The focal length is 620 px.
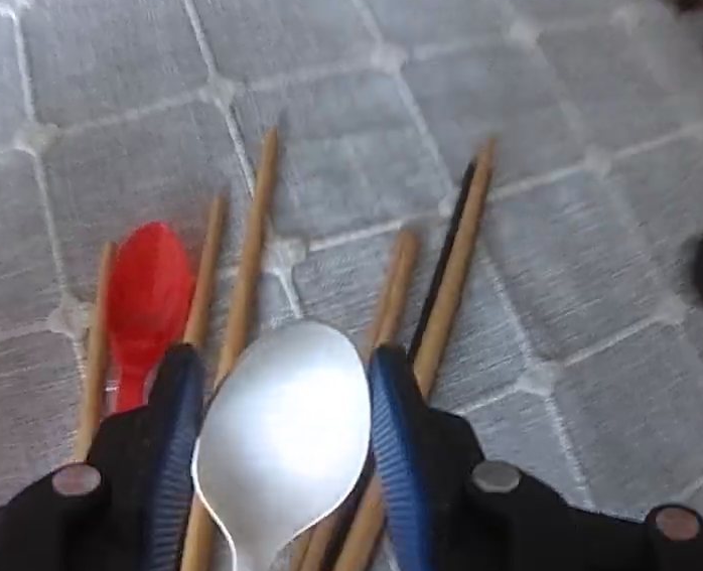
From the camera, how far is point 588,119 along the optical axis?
0.252 meters

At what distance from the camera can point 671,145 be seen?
256 millimetres

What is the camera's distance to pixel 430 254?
21.9 centimetres

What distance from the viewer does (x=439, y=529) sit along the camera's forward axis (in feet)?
0.234

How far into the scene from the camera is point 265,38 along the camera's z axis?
0.231m

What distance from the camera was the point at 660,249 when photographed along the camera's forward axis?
0.782 ft

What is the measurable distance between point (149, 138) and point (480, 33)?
0.492 feet

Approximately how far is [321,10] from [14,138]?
0.443 feet

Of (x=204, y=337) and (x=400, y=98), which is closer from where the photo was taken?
(x=204, y=337)

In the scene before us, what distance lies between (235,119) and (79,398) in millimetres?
113

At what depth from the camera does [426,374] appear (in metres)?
0.197

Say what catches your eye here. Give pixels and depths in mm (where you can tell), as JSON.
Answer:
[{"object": "red spoon", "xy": [149, 300], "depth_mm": 189}, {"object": "white spoon", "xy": [280, 441]}]

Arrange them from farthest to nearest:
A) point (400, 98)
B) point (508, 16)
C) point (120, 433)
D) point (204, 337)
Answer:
point (508, 16) > point (400, 98) > point (204, 337) > point (120, 433)

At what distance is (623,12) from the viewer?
278 mm

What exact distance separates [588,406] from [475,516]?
0.157 m

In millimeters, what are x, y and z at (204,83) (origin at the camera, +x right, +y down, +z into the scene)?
(-55, -76, 220)

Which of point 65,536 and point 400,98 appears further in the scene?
point 400,98

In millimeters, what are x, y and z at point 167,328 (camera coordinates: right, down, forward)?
(-57, 14, 188)
